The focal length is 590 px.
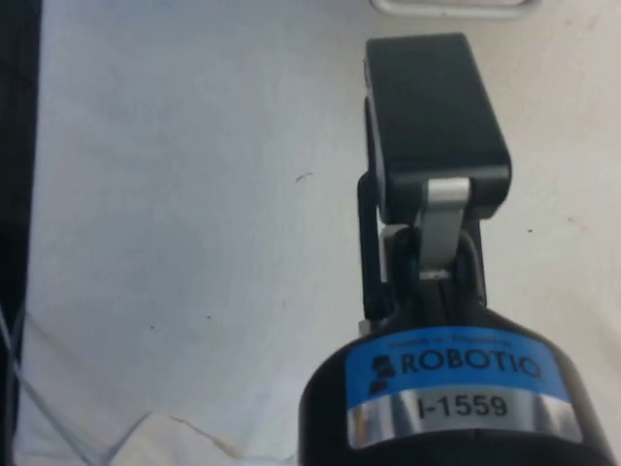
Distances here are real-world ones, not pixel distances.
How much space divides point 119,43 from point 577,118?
363 millimetres

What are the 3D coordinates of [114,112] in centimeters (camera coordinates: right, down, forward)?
(-16.3, -10.9, 49.0)

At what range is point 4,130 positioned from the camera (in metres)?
1.353

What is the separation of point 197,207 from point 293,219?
8.6 cm

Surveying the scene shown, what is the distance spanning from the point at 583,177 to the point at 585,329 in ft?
0.487

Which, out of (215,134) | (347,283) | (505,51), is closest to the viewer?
(505,51)

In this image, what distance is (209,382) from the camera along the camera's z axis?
1.986ft

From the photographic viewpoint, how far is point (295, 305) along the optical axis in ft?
1.832

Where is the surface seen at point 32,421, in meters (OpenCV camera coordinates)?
(-0.304, 0.193, 0.646)

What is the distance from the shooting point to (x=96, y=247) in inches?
21.55

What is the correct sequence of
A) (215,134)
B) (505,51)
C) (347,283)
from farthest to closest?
(347,283) > (215,134) > (505,51)

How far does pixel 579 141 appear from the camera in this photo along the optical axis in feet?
1.550

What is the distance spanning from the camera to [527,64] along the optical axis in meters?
0.450

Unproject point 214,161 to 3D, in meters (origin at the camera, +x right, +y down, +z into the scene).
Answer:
(-0.083, -0.070, 0.503)

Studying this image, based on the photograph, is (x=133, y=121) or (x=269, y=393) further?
(x=269, y=393)

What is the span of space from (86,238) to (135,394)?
0.181m

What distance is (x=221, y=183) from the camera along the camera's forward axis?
511 millimetres

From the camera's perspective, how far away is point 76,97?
487 millimetres

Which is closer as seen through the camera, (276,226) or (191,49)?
(191,49)

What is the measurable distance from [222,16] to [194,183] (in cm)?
13.9

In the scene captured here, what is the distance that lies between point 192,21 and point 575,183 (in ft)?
1.088

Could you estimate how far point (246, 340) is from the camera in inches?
22.81
